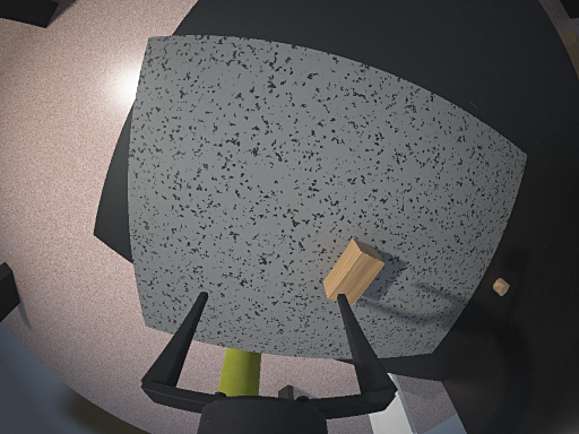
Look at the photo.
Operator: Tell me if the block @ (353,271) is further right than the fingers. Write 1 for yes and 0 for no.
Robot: 1
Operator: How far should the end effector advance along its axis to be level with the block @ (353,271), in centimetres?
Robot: Close to 5.0 centimetres.
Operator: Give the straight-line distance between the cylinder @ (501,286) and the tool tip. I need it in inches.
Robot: 15.3 inches from the fingertips.
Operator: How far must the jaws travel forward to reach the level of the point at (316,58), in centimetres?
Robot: 8.2 centimetres forward.
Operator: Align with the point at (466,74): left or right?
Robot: Right.
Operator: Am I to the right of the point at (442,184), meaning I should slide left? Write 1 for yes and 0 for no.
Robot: 0
